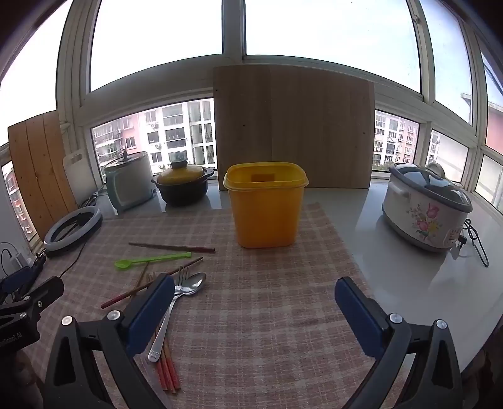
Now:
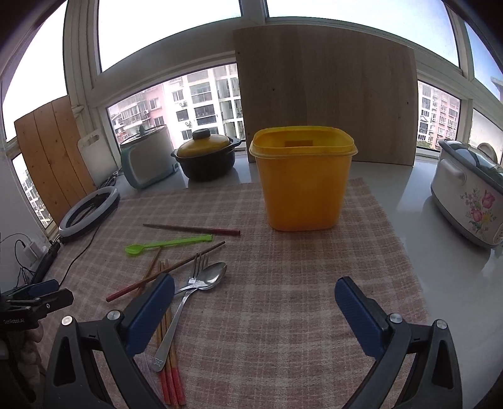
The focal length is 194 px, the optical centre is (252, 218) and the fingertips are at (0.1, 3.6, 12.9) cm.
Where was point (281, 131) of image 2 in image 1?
[249, 166]
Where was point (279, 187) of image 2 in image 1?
[247, 213]
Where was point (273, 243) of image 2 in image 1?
[242, 258]
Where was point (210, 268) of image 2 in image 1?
[192, 278]
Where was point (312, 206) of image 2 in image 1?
[273, 228]
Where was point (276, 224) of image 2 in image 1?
[244, 242]
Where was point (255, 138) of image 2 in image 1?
[228, 172]
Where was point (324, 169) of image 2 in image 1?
[283, 198]
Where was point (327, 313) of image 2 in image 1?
[288, 308]
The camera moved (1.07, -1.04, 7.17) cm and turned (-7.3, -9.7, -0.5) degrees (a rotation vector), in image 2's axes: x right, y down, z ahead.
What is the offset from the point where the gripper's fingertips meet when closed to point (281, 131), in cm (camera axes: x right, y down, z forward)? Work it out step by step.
Match in image 1: (249, 166)
Lens distortion: small
Without the rotation = (249, 166) rotated by (7.3, 9.7, 0.5) degrees = (283, 138)
Shift in y = 138 − 131 = 7 px, too small to triangulate
Depth ≈ 29.8 cm
Right of the camera ≈ 4.7 cm
Down from the camera ≈ -14.6 cm
Offset = (right, down, depth) − fingertips = (4.7, -14.6, 29.8) − (0.1, 3.6, 12.9) = (4.6, -18.2, 16.9) cm
Would closing now pinch that exact spot? no
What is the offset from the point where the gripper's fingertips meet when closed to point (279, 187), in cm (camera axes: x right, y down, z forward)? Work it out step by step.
Match in image 1: (247, 213)
Lens distortion: small
Without the rotation = (247, 213) rotated by (7.3, 9.7, 0.5) degrees = (280, 188)
Shift in x = 280 − 279 = 1 px, too small to triangulate
Depth ≈ 25.2 cm
Right of the camera = (x − centre x) × depth ÷ focal length = (279 − 252) × 25.2 ÷ 194 = 3.5 cm
Down from the camera = (y − centre y) × depth ÷ focal length = (187 − 218) × 25.2 ÷ 194 = -4.0 cm
Offset = (right, down, depth) − fingertips = (3.5, -4.0, 25.2) − (0.1, 3.6, 12.9) = (3.4, -7.6, 12.3) cm
Would closing now pinch that exact spot? no
